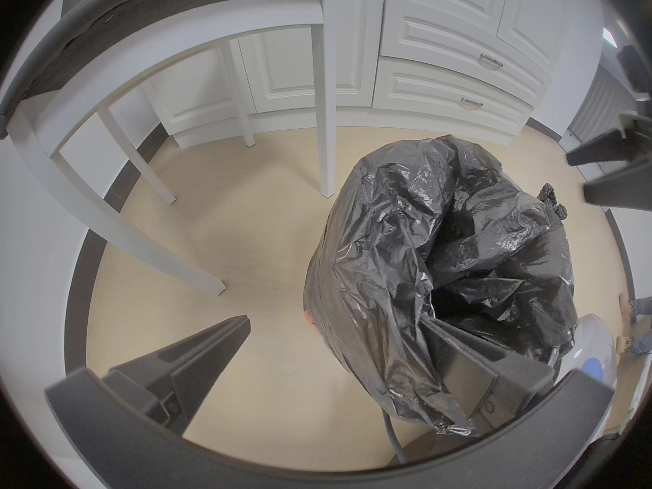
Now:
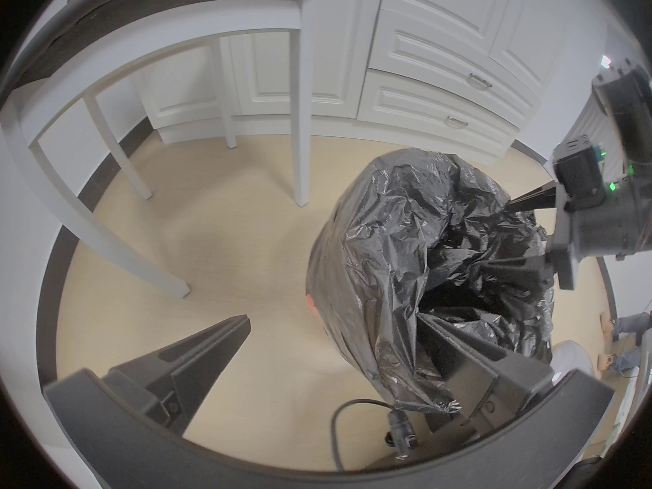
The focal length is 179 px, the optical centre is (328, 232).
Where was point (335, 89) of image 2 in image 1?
[349, 79]
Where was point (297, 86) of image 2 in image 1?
[322, 78]
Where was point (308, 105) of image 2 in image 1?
[333, 97]
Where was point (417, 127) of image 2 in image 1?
[433, 111]
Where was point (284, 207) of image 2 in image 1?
[310, 199]
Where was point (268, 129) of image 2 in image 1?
[284, 124]
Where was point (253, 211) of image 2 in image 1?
[280, 205]
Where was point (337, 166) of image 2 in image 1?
[358, 155]
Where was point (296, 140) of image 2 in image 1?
[321, 133]
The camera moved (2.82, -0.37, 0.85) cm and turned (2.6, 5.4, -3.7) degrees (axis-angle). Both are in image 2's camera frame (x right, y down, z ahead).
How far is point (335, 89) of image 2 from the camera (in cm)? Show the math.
Same point in image 1: (349, 79)
Lens distortion: too large to triangulate
Depth ≈ 47.4 cm
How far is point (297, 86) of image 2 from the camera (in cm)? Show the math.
Same point in image 1: (322, 78)
Lens distortion: too large to triangulate
Depth ≈ 20.8 cm
